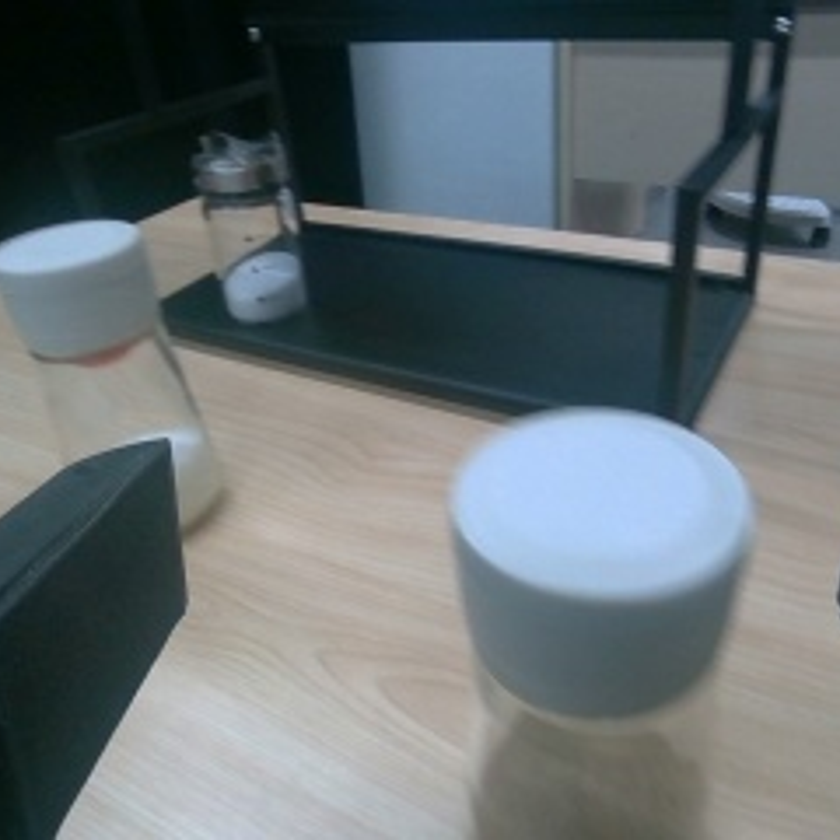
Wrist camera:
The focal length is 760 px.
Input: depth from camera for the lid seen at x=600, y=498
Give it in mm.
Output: 122 millimetres.
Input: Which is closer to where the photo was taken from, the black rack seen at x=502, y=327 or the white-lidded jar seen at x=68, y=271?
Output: The white-lidded jar.
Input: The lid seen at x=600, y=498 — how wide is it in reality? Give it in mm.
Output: 42 millimetres.
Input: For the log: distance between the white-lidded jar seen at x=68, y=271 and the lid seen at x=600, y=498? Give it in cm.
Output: 19.9 centimetres.
